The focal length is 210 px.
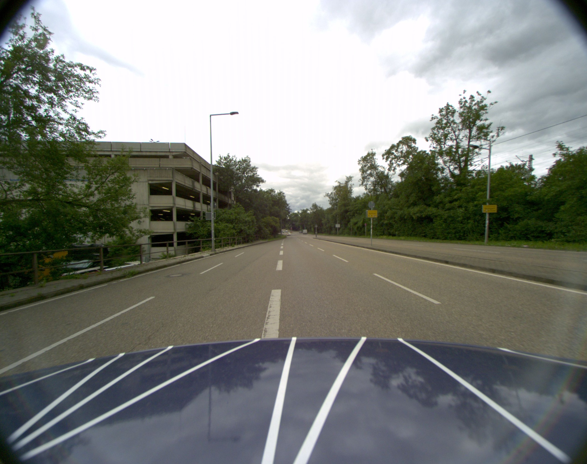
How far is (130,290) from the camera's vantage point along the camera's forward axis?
6.68 metres

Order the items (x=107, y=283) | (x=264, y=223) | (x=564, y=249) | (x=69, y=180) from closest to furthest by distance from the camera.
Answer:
1. (x=107, y=283)
2. (x=69, y=180)
3. (x=564, y=249)
4. (x=264, y=223)

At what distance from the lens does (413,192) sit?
2498 centimetres

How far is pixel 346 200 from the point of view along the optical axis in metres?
55.8

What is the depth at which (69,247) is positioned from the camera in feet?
32.4

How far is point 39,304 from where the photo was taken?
5.36 meters

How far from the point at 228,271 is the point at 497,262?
11624mm

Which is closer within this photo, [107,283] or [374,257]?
[107,283]

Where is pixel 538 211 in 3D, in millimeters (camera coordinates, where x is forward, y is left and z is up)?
(17023, -20105, 1912)

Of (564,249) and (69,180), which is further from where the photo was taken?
(564,249)

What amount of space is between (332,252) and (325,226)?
199 feet

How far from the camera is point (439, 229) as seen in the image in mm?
21363

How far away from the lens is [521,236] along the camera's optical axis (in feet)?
48.4

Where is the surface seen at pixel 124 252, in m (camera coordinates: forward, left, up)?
(21.88, 18.08, -1.97)

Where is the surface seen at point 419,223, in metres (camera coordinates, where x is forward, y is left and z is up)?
(25.41, -15.39, 1.30)

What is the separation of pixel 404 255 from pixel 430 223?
53.0 ft

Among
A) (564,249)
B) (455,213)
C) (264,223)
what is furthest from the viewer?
(264,223)

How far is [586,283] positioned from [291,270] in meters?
8.26

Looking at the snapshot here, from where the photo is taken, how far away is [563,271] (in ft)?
22.5

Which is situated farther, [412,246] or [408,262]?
[412,246]

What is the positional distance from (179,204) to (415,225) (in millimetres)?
28900

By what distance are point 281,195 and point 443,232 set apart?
4088 cm

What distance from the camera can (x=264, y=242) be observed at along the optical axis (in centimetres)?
3299
